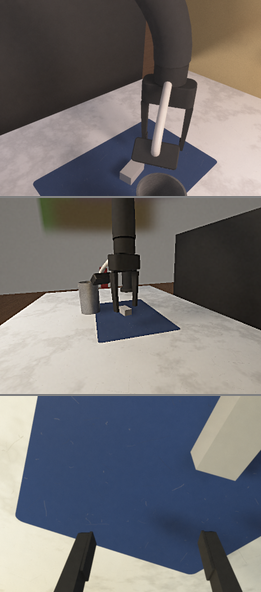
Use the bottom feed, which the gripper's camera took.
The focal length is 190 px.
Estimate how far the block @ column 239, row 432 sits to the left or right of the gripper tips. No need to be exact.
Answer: Approximately 5 cm right.
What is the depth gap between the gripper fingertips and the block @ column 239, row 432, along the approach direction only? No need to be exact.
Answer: I'd say 2 cm.
